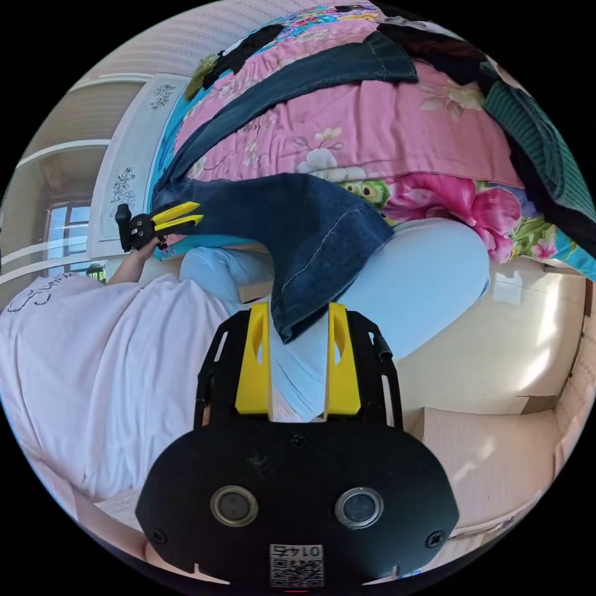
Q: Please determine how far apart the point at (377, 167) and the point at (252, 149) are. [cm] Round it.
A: 25 centimetres
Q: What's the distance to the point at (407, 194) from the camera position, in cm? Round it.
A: 16 centimetres
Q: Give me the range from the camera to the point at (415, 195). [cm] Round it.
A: 16 centimetres
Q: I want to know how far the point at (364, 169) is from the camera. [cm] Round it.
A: 18 centimetres
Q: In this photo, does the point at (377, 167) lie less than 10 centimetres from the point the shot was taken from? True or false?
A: False
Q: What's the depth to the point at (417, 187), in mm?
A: 154 millimetres
